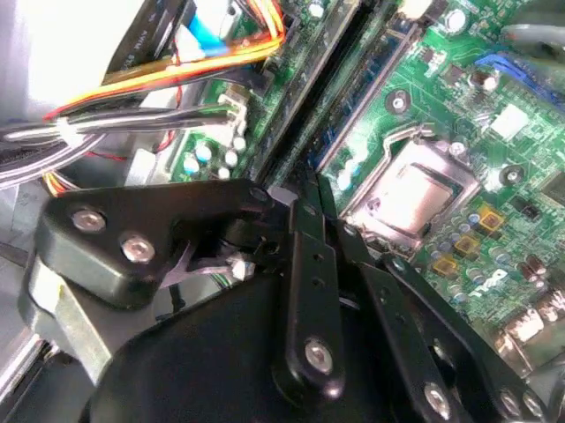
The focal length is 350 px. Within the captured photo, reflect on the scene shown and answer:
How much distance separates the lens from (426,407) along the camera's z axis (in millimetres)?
63

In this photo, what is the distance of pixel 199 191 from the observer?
10.5 cm

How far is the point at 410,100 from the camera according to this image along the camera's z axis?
0.162 metres

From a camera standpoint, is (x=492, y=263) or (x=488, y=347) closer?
(x=488, y=347)

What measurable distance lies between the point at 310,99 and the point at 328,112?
0.011 meters

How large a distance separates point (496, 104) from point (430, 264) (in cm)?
9.7

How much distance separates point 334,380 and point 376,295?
1.30 inches

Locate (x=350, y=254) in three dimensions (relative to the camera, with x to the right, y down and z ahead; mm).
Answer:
(22, 15, 114)

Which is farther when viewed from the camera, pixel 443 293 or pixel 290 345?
pixel 443 293

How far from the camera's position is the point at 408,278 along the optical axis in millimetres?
116

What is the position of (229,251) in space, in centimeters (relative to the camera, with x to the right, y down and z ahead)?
(-1.6, 1.4, 11.2)

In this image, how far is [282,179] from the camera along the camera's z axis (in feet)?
0.598

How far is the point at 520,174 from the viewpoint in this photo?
0.588ft

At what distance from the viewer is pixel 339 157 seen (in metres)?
0.178

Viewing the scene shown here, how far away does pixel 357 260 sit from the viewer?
11.2 cm

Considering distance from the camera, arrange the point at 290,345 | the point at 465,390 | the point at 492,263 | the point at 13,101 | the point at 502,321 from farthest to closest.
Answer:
the point at 502,321
the point at 492,263
the point at 13,101
the point at 465,390
the point at 290,345

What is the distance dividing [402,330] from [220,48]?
0.335ft

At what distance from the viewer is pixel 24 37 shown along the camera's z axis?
0.169 metres

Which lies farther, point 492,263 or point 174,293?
point 174,293

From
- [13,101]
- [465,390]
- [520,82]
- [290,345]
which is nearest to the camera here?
[290,345]

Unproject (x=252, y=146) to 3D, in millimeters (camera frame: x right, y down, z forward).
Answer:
(-14, -30, 167)

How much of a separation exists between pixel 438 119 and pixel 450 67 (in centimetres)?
2.4

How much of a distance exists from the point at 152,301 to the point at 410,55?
5.64 inches
